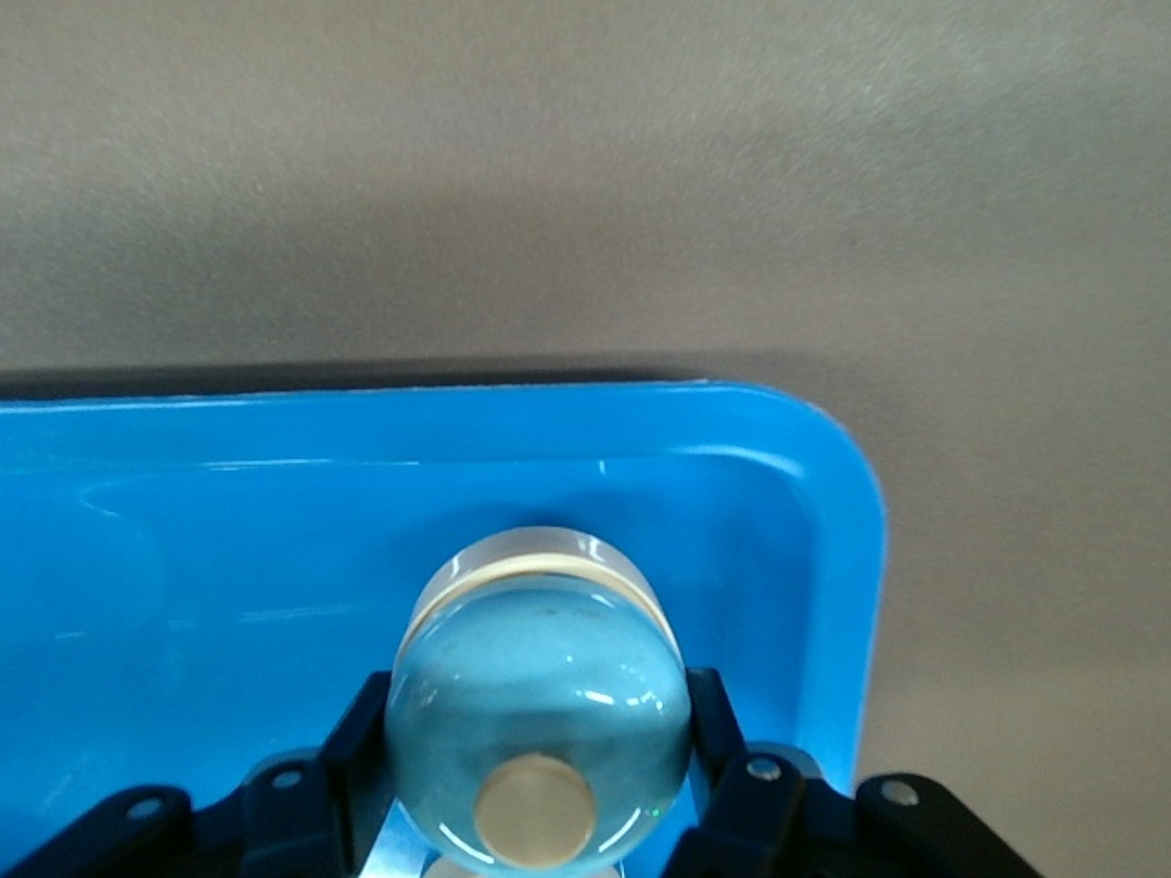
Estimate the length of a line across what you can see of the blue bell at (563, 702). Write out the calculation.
Real span ≈ 5.5 cm
Edges: (386, 702), (690, 702)
Apparent span = 690 − 386 = 304 px
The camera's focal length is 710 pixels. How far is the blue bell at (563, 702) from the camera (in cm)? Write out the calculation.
Distance = focal length × real span / apparent span = 710 × 5.5 / 304 = 12.8 cm
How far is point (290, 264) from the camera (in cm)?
14.8
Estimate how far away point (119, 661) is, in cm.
17.9
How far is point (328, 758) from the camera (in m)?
0.119
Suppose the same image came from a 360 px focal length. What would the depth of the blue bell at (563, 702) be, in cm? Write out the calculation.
Distance = focal length × real span / apparent span = 360 × 5.5 / 304 = 6.5 cm
